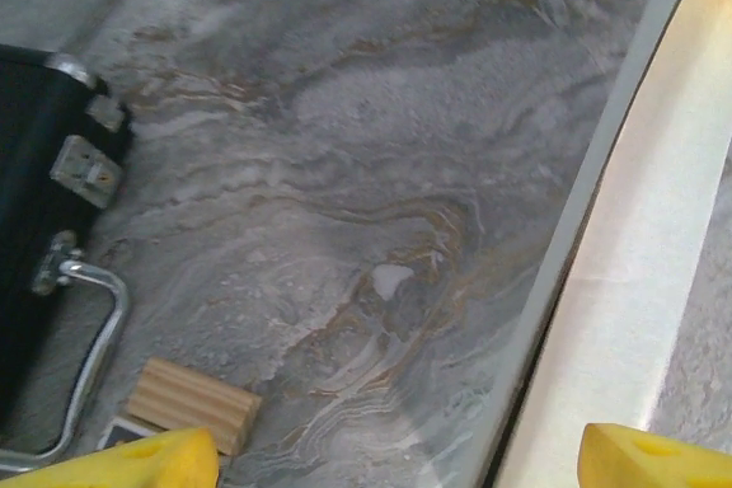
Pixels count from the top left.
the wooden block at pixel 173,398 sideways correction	left 10.8 centimeters
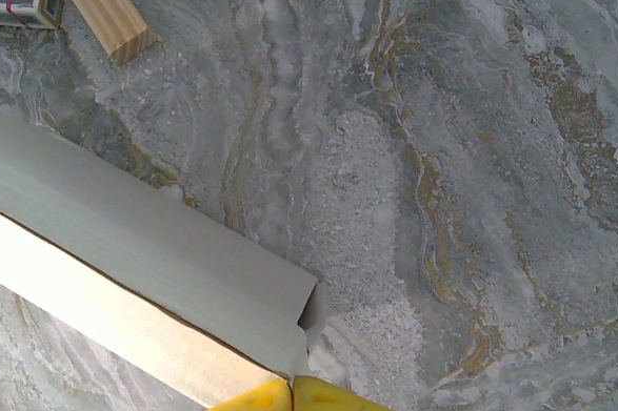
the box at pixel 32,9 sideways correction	left 15.3 centimeters
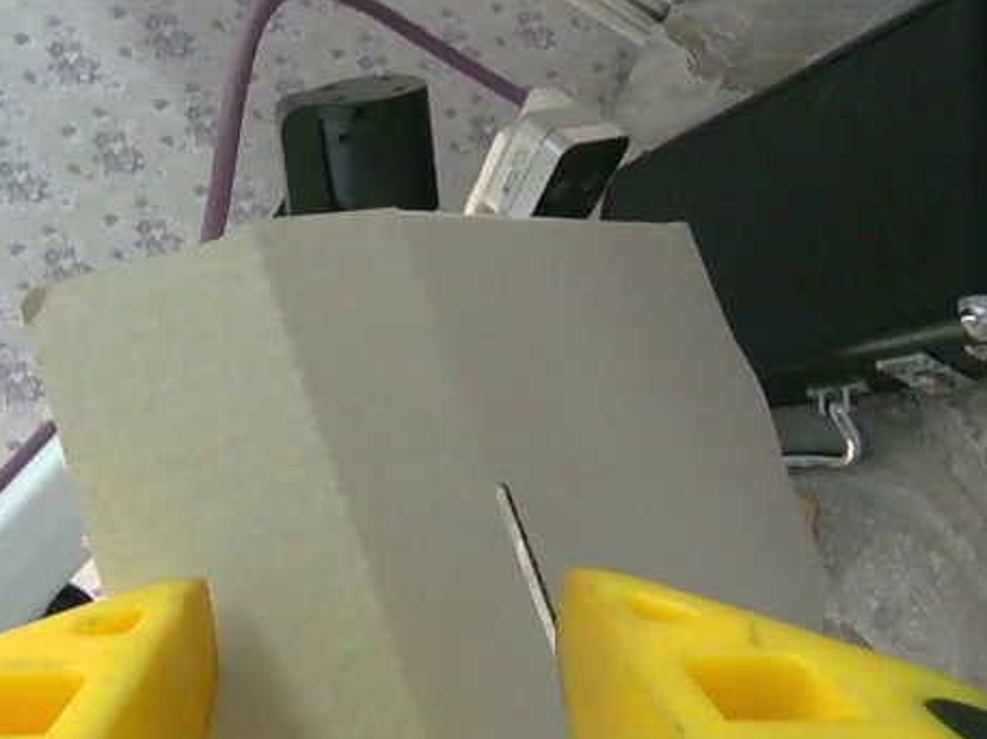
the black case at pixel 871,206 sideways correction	right 25.8 centimeters
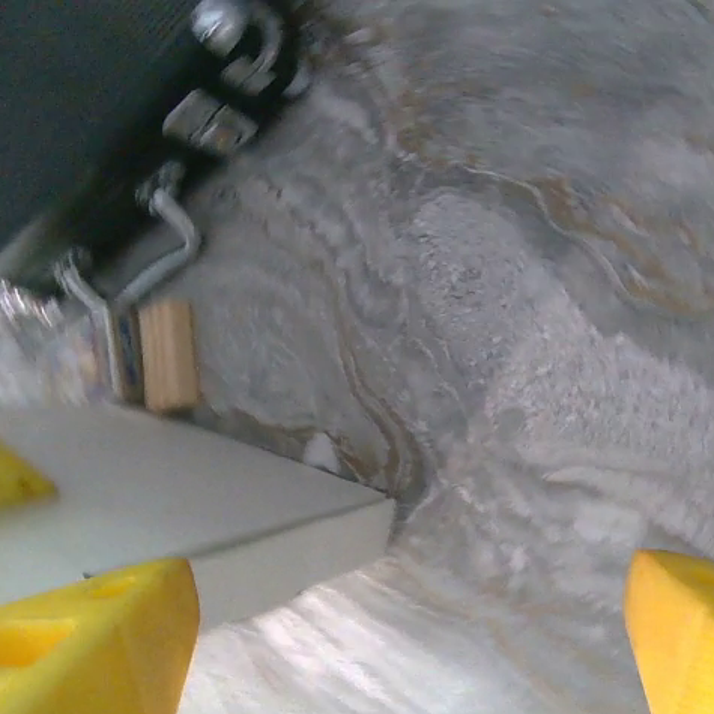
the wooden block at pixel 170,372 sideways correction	left 13.0 centimeters
